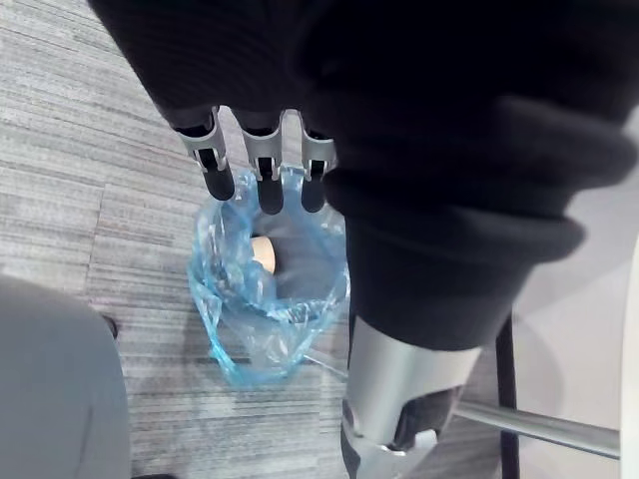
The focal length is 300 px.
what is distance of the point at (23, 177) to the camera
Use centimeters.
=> The camera is 46 cm from the point at (23, 177).
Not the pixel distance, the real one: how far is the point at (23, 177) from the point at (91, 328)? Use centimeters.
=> Roughly 49 cm.
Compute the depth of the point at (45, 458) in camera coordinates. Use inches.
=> 5 in or so.
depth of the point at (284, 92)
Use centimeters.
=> About 7 cm.
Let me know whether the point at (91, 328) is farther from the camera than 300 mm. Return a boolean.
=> False
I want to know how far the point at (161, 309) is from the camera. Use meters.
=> Approximately 0.52 m.
